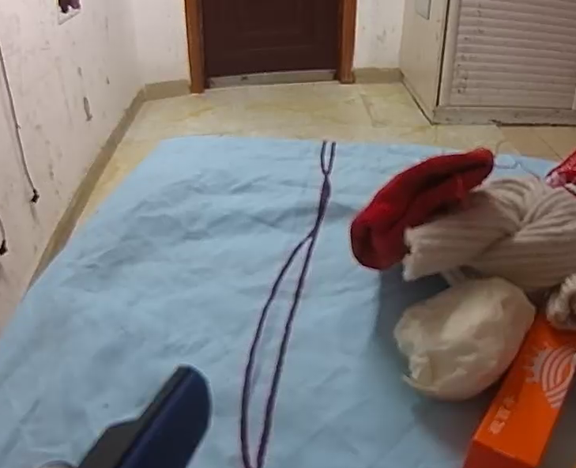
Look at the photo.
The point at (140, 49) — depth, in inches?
From where the picture was taken, the point at (140, 49) is about 97.0 in away.
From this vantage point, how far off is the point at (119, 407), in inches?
In this image, the depth of the point at (119, 407) is roughly 7.2 in.
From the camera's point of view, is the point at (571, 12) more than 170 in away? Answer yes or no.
no
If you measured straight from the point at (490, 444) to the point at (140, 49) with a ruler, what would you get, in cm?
distance from the point at (490, 444) to the point at (140, 49) is roughly 271.6 cm
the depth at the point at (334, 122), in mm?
The point at (334, 122) lies at roughly 2204 mm from the camera.
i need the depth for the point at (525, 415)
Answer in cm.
The range from the camera to the point at (525, 415) is 14.2 cm.
